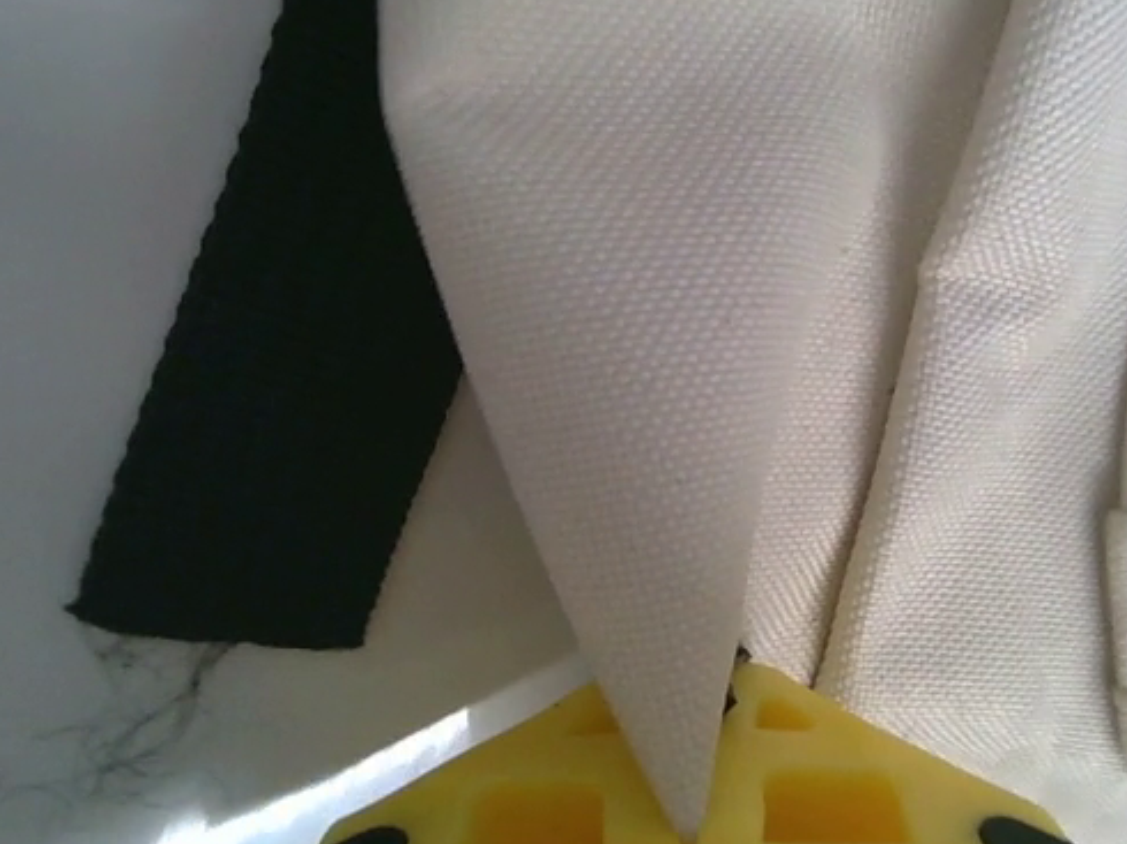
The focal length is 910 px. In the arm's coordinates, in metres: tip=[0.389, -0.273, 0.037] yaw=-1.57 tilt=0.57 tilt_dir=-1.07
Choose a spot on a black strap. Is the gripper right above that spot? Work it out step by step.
Black strap: at (288, 371)
Spot straight below the gripper: (654, 678)
Offset right in the picture ≈ -0.034 m
Offset up in the picture ≈ 0.038 m
Picture right, in the arm's axes = (cos(yaw), sin(yaw)) = (cos(-1.57), sin(-1.57)) = (0.001, -1.000)
Picture up, in the arm's axes = (-sin(yaw), cos(yaw)) = (1.000, 0.001)
Move = offset right * picture right + offset up * picture up = -0.034 * (0.001, -1.000) + 0.038 * (1.000, 0.001) = (0.038, 0.034) m
Goal = tip + move = (0.389, -0.273) + (0.038, 0.034) = (0.427, -0.239) m
Length of the move = sqrt(0.038^2 + 0.034^2) = 0.051 m
Lined up (within 0.02 m)? 0.051 >= 0.02, so no
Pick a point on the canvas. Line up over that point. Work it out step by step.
Canvas: at (633, 300)
Spot straight below the gripper: (654, 678)
Offset right in the picture ≈ -0.010 m
Offset up in the picture ≈ 0.045 m
Picture right, in the arm's axes = (cos(yaw), sin(yaw)) = (cos(-1.57), sin(-1.57)) = (0.001, -1.000)
Picture up, in the arm's axes = (-sin(yaw), cos(yaw)) = (1.000, 0.001)
Move = offset right * picture right + offset up * picture up = -0.010 * (0.001, -1.000) + 0.045 * (1.000, 0.001) = (0.045, 0.010) m
Goal = tip + move = (0.389, -0.273) + (0.045, 0.010) = (0.434, -0.263) m
Length of the move = sqrt(0.045^2 + 0.010^2) = 0.046 m
Lined up already (within 0.02 m)? 0.046 >= 0.02, so no
